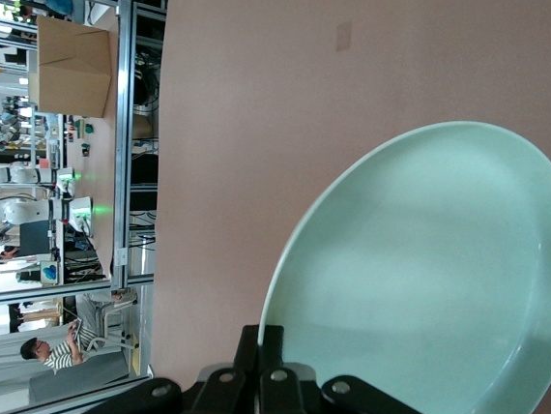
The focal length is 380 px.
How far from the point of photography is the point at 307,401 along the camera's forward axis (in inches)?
4.35

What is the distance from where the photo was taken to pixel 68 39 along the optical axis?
5.412 ft

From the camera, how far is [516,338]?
0.200 m

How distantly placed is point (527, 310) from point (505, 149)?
0.308 ft

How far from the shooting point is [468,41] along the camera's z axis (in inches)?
11.32

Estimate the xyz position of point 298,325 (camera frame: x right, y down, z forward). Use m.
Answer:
(0.010, 0.051, 0.161)

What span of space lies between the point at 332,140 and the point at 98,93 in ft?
5.456

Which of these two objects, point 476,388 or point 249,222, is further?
point 249,222

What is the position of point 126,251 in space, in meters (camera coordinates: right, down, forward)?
(-0.692, 0.208, 1.758)

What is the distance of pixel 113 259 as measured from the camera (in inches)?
68.68

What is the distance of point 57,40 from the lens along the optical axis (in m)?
1.624

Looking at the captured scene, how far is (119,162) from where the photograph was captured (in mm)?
1651

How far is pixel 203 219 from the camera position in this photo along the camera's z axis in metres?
0.756

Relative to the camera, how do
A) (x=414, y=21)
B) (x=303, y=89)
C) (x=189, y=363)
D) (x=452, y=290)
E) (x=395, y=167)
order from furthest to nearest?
(x=189, y=363) > (x=303, y=89) > (x=414, y=21) > (x=452, y=290) > (x=395, y=167)

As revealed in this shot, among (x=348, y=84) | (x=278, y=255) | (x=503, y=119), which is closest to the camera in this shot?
(x=503, y=119)

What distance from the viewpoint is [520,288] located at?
0.629 ft

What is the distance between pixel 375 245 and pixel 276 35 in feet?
1.425

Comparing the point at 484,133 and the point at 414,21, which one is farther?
the point at 414,21

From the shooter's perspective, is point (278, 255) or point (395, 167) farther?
point (278, 255)

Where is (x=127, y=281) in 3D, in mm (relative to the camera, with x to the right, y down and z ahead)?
(-701, 354, 1791)

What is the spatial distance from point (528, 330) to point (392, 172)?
0.127m

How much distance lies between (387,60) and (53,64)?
5.505 ft

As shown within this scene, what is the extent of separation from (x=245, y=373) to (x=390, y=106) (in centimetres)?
30.2
